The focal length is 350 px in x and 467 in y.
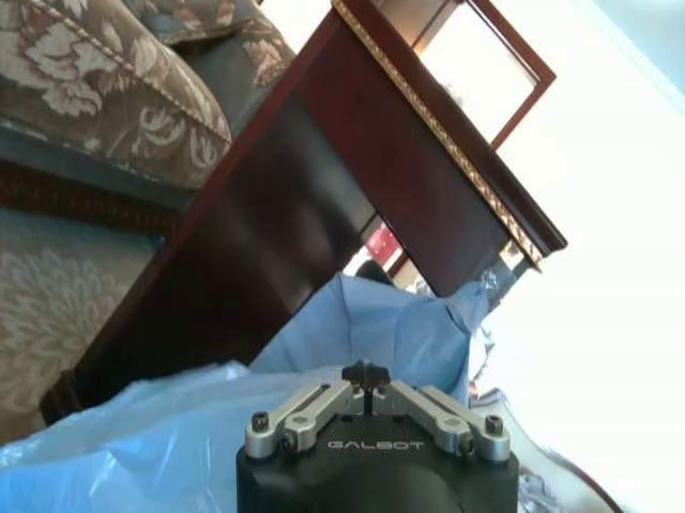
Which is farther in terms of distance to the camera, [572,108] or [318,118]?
[572,108]

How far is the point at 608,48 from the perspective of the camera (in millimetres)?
2474

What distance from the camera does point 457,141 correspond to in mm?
540

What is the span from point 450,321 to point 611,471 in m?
2.801

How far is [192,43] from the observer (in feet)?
3.599

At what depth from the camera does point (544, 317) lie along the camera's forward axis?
259.7cm

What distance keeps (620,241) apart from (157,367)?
9.588 feet

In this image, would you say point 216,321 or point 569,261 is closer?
point 216,321

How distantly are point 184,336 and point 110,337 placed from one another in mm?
141

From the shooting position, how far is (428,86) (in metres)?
0.554

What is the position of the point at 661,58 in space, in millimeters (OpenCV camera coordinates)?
(2072, -995, 2293)

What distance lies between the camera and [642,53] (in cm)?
238.7

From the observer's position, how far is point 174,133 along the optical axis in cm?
87.3

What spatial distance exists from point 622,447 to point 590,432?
7.87 inches

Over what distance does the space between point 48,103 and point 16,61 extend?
66 millimetres

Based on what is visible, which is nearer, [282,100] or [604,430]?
[282,100]

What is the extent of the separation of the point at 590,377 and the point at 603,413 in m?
0.198

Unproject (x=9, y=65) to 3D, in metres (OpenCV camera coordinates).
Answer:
(-0.527, -0.225, 0.540)

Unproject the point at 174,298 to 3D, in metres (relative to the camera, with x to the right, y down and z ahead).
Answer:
(-0.313, 0.054, 0.628)

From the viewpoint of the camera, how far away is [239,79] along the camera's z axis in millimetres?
1161

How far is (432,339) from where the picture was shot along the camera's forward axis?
0.499 m
